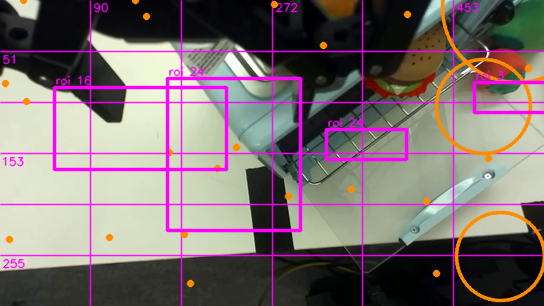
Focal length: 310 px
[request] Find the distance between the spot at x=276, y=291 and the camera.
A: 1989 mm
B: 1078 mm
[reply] B
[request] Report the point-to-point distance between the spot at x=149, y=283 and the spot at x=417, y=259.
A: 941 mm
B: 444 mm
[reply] A
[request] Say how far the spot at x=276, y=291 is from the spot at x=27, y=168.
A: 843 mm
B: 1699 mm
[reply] A
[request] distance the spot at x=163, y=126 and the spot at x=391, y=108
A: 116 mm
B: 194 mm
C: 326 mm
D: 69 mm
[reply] C
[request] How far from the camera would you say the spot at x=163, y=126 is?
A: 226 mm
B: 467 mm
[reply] B
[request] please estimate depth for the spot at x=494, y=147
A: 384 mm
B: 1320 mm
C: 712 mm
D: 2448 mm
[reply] A
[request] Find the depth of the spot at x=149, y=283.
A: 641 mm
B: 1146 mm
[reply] B
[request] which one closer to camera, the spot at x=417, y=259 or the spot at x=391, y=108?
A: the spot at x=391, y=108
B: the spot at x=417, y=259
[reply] A
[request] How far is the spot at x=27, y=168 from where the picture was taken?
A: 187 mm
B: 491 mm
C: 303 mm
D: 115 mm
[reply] B
